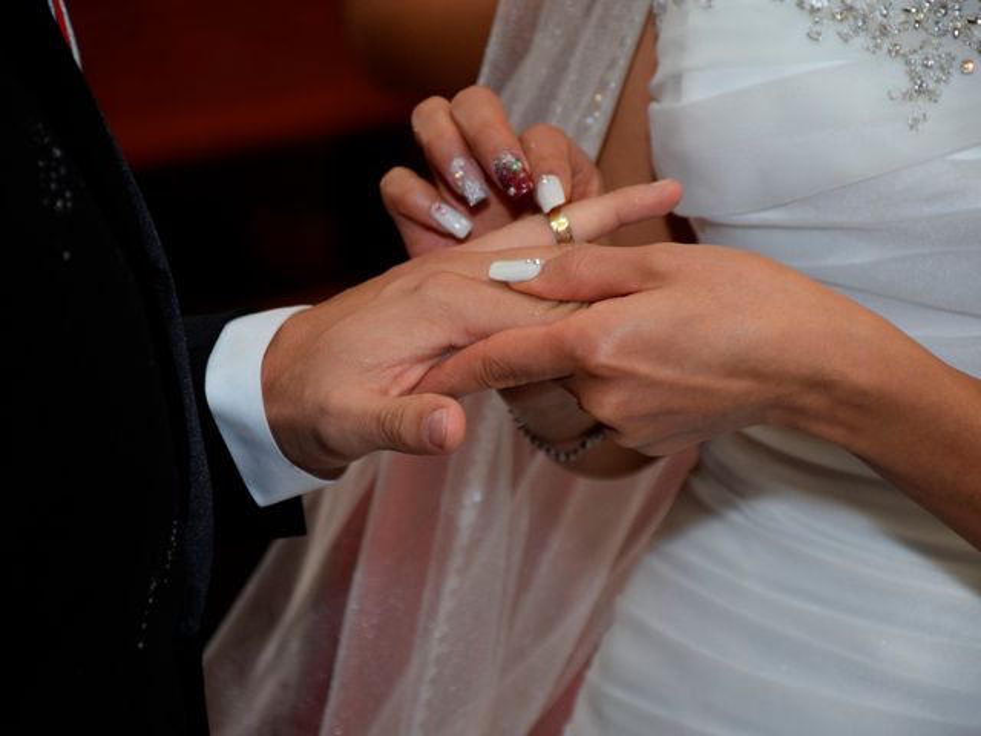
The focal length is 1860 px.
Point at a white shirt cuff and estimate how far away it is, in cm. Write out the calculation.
Location: (250, 408)
Edges: (233, 319), (270, 503)
Size in pixels = √((270 - 233)² + (503 - 319)²) = 188 px
True size ≈ 7.2 cm
Distance from the camera = focal length × true size / size in pixels = 1860 × 7.2 / 188 = 71.2 cm
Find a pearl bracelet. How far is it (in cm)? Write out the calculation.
Location: (558, 451)
Edges: (518, 431), (598, 443)
Size in pixels = √((598 - 518)² + (443 - 431)²) = 81 px
True size ≈ 3.4 cm
Distance from the camera = focal length × true size / size in pixels = 1860 × 3.4 / 81 = 78.1 cm
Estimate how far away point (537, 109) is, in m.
0.850
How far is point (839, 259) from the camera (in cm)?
71.9
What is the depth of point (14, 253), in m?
0.523
